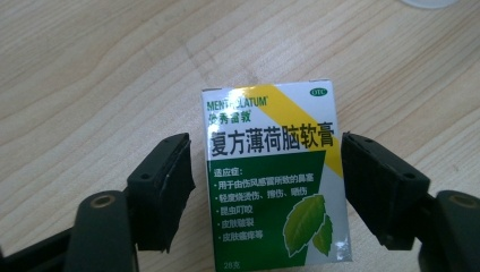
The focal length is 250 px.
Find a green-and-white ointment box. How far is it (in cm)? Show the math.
Location: (275, 177)
Edges: (208, 182), (340, 169)
Span in pixels = √((340 − 208)² + (182 − 169)²) = 133 px
Actual span ≈ 4.3 cm
Distance from the camera = focal length × actual span / span in pixels = 250 × 4.3 / 133 = 8.1 cm
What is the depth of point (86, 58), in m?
0.13
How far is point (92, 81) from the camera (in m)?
0.13
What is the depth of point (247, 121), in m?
0.08
